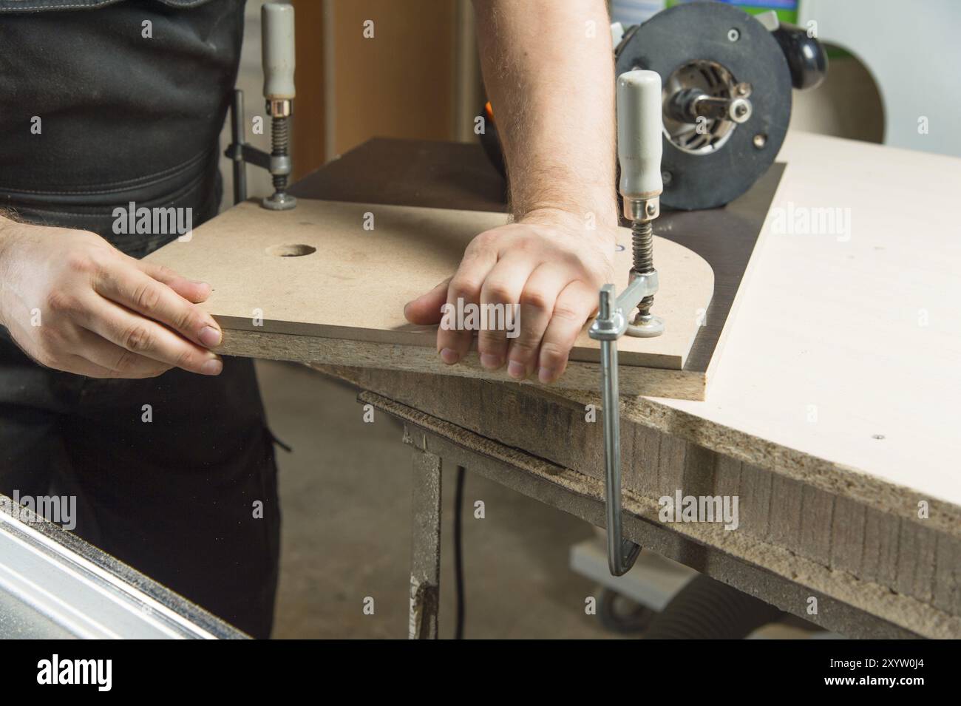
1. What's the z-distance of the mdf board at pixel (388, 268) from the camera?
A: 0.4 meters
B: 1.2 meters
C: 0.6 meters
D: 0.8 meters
B
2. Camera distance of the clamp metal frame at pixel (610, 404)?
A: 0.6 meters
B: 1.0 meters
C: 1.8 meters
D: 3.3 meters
B
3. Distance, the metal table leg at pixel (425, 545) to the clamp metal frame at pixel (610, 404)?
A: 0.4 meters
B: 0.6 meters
A
